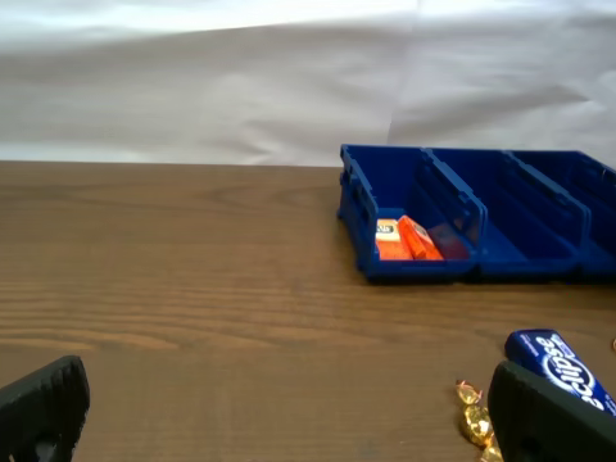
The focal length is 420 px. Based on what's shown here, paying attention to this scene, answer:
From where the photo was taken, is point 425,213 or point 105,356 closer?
point 105,356

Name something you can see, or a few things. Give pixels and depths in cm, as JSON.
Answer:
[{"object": "white wall", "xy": [136, 77], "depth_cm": 54.5}]

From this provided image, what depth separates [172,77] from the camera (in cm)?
54.7

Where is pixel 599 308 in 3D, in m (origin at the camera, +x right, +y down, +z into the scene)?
(0.271, 0.072, 0.403)

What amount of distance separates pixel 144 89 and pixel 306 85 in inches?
8.67

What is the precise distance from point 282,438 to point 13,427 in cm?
21.6

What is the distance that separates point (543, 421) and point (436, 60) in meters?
0.564

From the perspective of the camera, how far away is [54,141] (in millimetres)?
578

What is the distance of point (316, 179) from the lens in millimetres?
601

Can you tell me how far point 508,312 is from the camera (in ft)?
1.270

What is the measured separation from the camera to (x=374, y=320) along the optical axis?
1.190 feet

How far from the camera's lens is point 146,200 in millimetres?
507

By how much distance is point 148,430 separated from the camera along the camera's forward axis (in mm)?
257

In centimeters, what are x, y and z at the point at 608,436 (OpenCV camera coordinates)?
(4.5, 3.1, 6.5)

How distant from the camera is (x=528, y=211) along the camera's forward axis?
1.512ft

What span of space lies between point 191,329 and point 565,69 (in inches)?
23.48

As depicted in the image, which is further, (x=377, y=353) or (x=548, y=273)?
(x=548, y=273)
